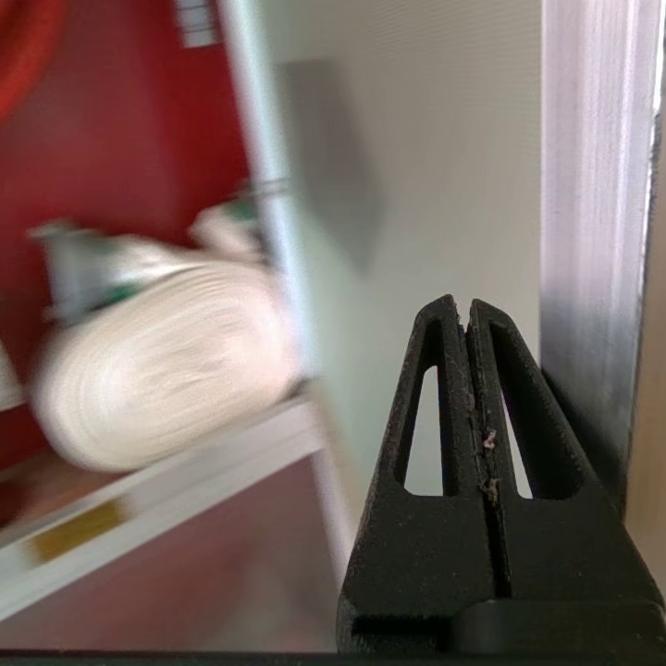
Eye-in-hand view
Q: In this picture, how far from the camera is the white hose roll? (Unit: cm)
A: 67.7 cm
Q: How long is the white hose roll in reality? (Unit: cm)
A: 27.4 cm
